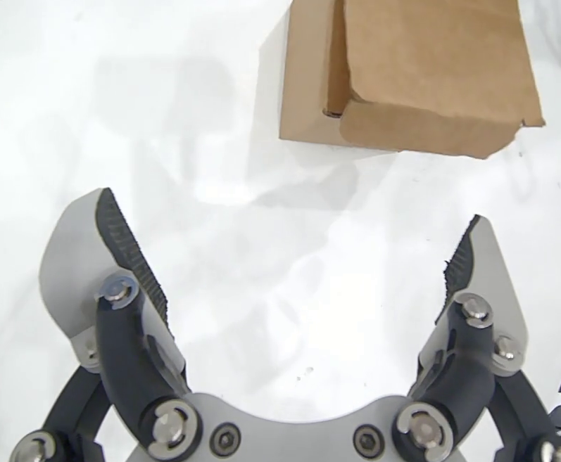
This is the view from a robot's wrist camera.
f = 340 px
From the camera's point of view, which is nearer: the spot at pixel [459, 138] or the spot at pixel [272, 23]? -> The spot at pixel [459, 138].
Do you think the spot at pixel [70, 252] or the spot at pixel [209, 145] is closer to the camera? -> The spot at pixel [70, 252].
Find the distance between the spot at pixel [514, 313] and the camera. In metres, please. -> 0.08 m.
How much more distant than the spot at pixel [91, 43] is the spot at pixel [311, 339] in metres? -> 0.05 m.
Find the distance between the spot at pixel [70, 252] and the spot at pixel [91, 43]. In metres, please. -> 0.14 m.
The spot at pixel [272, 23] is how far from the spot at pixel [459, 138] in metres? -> 0.13 m.
